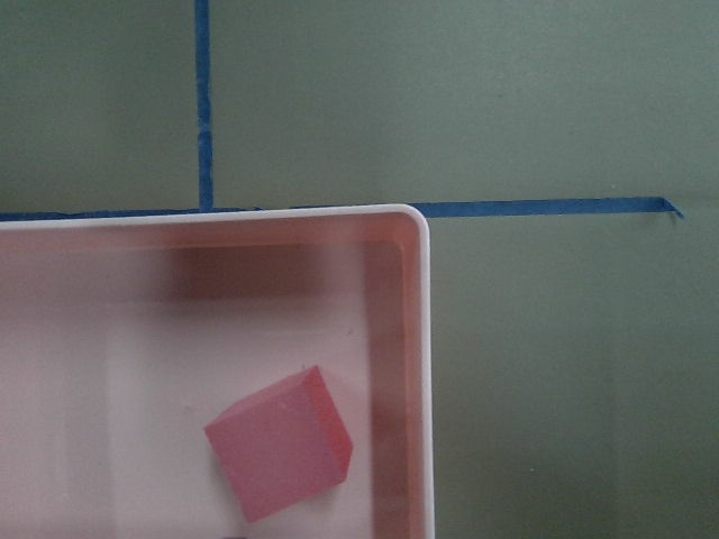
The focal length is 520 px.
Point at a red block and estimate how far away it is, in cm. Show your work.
Pixel: (281, 442)
Edges: (225, 471), (340, 418)
Size in the image = √((340 - 225)² + (471 - 418)²) = 127 px
Actual size ≈ 7.7 cm
Distance from the camera = focal length × actual size / size in the image = 520 × 7.7 / 127 = 31.5 cm
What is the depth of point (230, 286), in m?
0.360
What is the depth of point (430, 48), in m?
0.355
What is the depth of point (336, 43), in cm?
35.9
